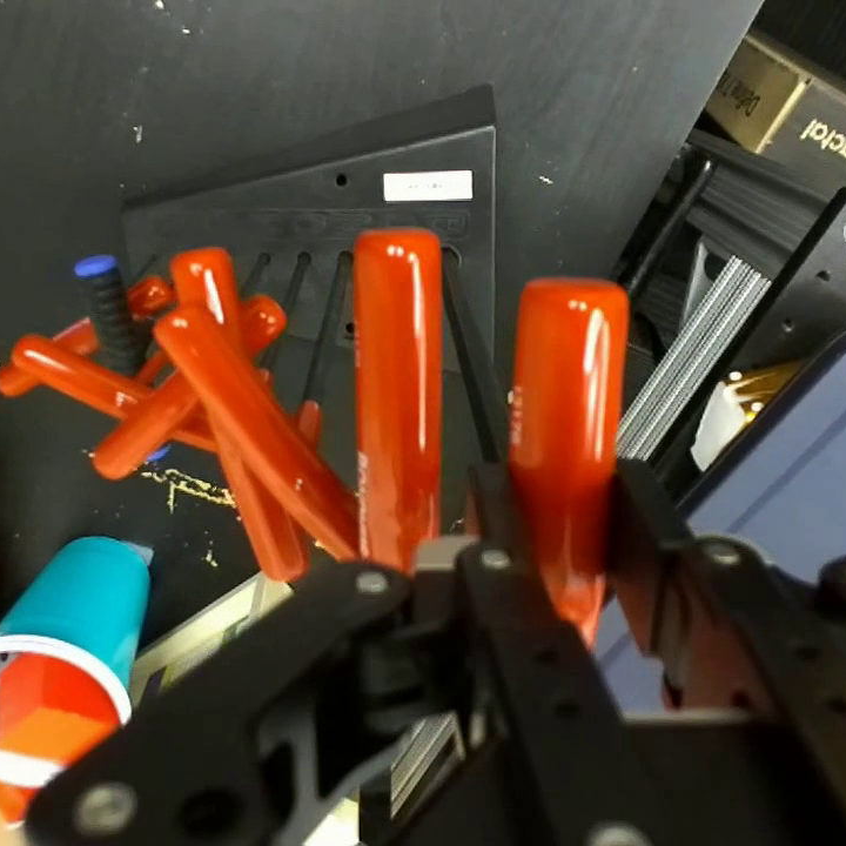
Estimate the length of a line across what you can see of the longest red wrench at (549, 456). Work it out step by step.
Real size ≈ 2.0 cm
Edges: (509, 453), (614, 463)
Size in pixels = √((614 − 509)² + (463 − 453)²) = 105 px
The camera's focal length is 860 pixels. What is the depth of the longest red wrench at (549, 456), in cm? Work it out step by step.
Distance from the camera = focal length × real size ÷ size in pixels = 860 × 2.0 ÷ 105 = 16.4 cm
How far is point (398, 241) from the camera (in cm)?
17.1
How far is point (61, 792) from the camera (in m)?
0.084
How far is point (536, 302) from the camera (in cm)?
15.8
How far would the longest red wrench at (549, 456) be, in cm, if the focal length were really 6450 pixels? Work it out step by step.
Distance from the camera = focal length × real size ÷ size in pixels = 6450 × 2.0 ÷ 105 = 122.9 cm
